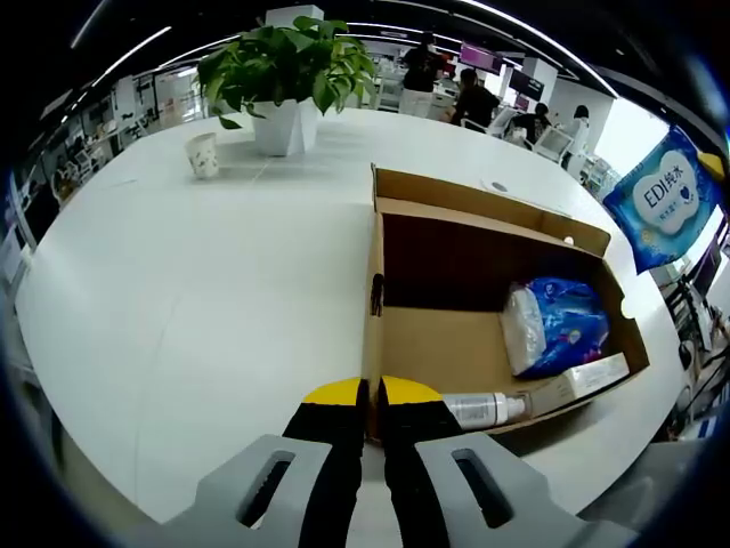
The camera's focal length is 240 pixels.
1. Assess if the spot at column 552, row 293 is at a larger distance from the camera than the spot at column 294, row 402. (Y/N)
Y
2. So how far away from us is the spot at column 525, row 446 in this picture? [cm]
13.2 cm
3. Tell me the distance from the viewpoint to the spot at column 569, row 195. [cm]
57.6 cm
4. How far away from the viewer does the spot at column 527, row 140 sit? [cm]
209.0 cm
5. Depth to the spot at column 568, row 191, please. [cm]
60.6 cm
